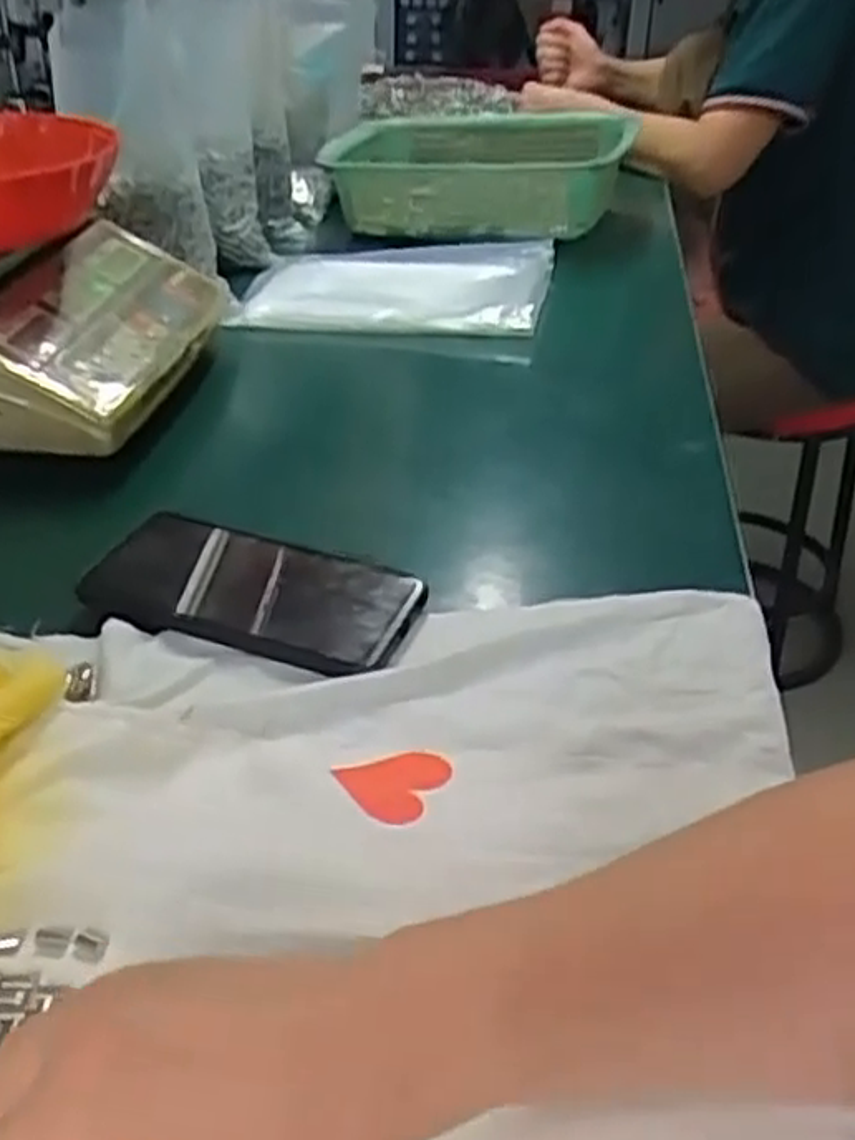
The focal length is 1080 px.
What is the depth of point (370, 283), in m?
0.894
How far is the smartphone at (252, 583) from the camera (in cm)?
52.9
